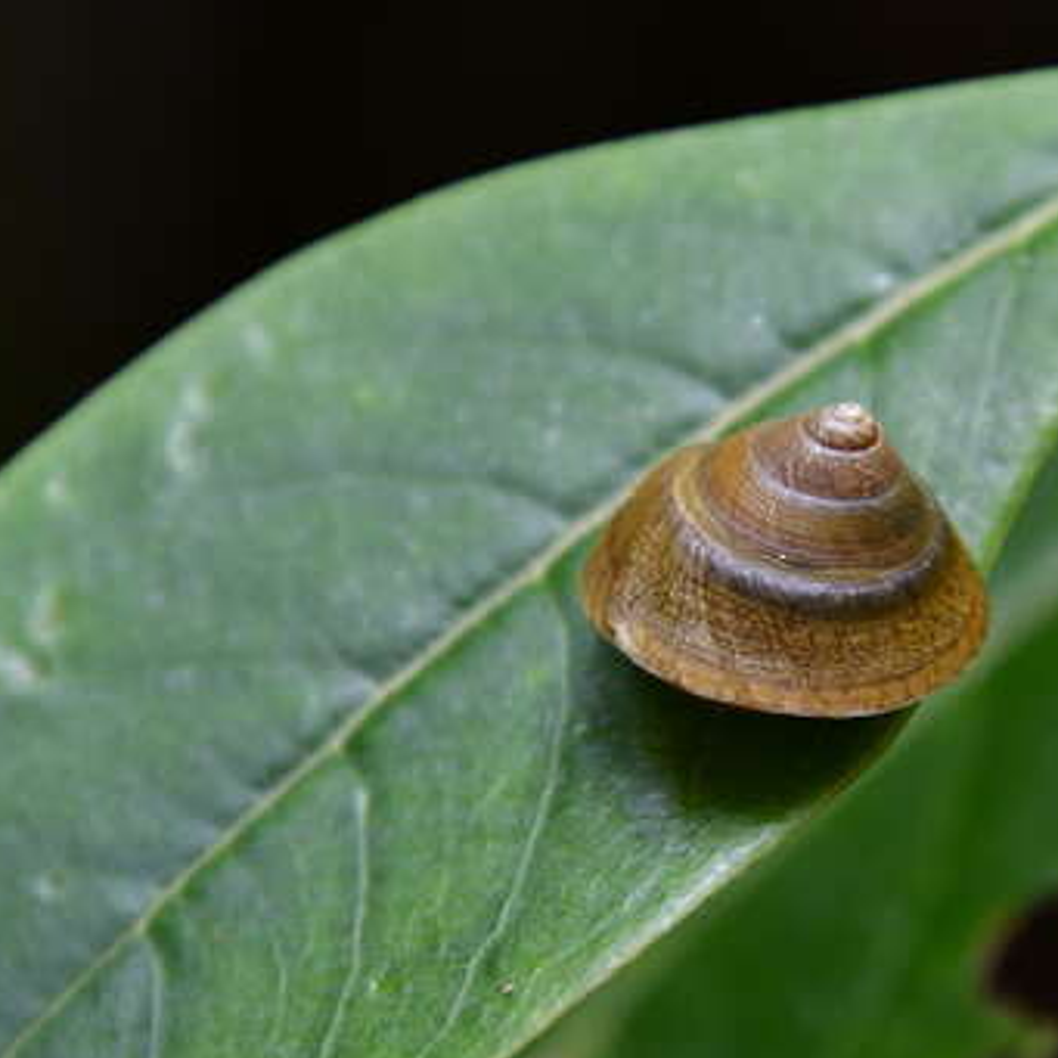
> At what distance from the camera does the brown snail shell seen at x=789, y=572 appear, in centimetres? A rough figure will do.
I'd estimate 14 cm.
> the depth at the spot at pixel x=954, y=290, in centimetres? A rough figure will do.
I'd estimate 15 cm.
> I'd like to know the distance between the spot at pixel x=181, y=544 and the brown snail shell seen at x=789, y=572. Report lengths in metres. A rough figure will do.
About 0.03 m, straight-line.
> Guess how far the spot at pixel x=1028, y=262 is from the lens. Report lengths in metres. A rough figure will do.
Its depth is about 0.15 m.
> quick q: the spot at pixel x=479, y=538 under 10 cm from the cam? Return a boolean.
False
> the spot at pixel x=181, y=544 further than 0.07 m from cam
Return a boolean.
True
